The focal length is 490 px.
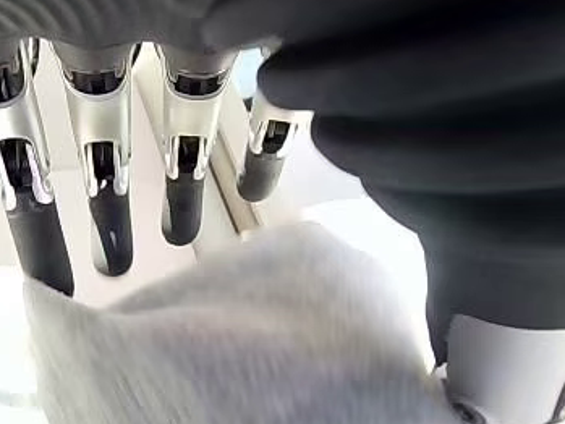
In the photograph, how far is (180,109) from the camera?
13.3 cm

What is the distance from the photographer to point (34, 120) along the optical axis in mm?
109

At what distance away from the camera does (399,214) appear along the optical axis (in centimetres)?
7.7

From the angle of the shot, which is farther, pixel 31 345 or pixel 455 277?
pixel 31 345

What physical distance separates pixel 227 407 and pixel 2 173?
0.076 meters

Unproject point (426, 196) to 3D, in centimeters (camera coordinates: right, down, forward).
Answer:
(1.9, -0.2, 7.0)

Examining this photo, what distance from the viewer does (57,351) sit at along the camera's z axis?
0.112 meters

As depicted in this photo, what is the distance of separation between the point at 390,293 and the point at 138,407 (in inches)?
2.51

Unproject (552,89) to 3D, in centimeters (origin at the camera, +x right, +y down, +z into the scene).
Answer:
(2.8, -1.2, 5.8)

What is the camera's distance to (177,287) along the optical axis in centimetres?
12.3

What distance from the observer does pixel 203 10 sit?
69 millimetres

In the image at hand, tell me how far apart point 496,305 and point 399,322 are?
0.109 feet

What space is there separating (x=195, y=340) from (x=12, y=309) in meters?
0.051

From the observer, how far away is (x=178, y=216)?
15.6 cm

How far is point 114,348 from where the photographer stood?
0.367ft

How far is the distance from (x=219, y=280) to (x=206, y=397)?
0.029m

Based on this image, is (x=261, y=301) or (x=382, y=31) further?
(x=261, y=301)

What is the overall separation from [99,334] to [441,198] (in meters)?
0.086

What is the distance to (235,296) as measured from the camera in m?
0.117

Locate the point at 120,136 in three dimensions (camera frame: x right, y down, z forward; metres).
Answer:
(-0.043, -0.020, 0.129)

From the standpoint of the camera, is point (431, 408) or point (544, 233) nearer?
point (544, 233)
